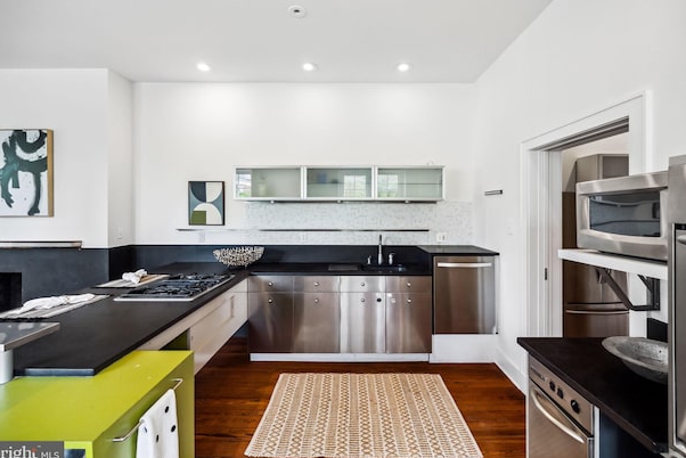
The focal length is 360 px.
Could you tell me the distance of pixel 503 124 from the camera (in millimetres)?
3150

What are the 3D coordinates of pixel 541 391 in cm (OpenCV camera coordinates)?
(81, 66, 144)

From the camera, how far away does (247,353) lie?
142 inches

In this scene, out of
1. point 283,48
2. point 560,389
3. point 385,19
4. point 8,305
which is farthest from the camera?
point 8,305

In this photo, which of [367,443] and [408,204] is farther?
[408,204]

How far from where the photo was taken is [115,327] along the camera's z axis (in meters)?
1.74

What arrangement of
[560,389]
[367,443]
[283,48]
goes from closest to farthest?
[560,389] < [367,443] < [283,48]

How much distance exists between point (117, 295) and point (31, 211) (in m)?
1.98

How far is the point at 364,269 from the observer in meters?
3.62

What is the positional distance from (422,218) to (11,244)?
13.4ft

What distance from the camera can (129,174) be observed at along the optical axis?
153 inches

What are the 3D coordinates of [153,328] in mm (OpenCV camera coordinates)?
(-908, 477, 1735)

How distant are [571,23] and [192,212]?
12.1 feet

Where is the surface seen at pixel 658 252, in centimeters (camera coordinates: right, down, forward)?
(93, 7, 104)

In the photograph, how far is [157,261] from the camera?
3.94 metres

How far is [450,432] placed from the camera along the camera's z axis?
2329 mm

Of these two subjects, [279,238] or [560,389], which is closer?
[560,389]

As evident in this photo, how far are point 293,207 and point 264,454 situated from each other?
7.80ft

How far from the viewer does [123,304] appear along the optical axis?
2.19m

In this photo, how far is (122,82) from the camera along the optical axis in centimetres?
375

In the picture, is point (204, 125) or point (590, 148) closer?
point (590, 148)

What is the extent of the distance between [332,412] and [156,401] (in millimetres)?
1534

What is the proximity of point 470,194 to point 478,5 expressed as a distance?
6.44 feet
